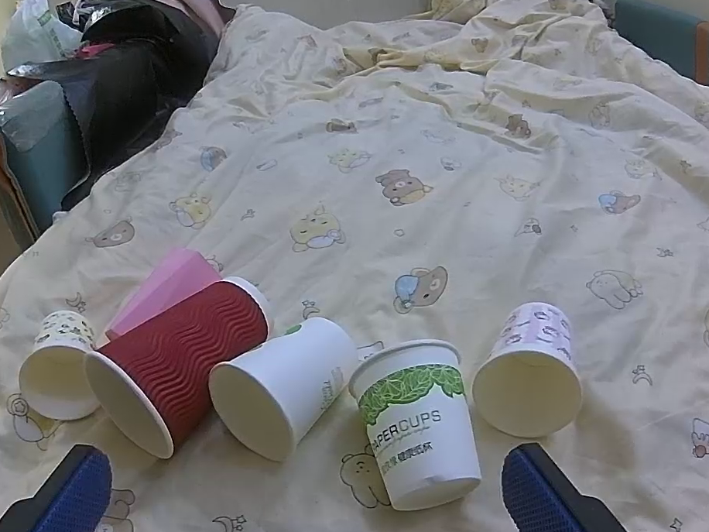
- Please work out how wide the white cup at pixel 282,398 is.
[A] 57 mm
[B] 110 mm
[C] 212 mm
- A
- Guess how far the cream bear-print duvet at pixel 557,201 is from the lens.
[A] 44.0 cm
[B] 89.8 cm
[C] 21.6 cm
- A
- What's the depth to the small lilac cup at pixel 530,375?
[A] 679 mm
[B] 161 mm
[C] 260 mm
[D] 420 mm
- C
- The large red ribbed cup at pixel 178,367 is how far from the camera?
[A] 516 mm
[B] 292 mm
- B
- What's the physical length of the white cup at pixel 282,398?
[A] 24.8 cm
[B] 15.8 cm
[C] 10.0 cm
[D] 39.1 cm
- C
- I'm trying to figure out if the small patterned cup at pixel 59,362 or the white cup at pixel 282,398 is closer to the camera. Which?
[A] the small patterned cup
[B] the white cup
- B
